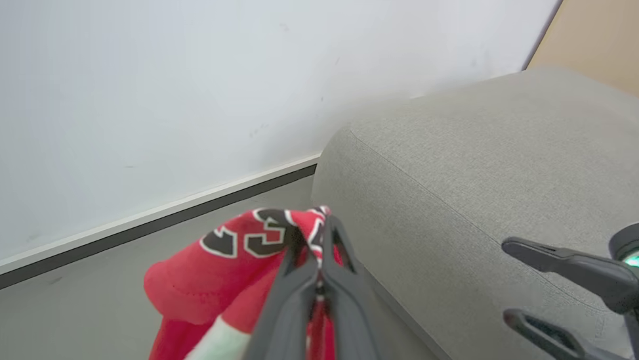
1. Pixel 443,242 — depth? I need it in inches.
19.1 inches
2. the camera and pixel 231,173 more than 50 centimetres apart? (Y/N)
Y
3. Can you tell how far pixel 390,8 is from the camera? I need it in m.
0.822 metres
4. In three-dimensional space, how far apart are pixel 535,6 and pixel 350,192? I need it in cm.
124.1 centimetres
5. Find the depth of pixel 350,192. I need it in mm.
608 millimetres
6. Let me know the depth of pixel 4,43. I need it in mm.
418 millimetres
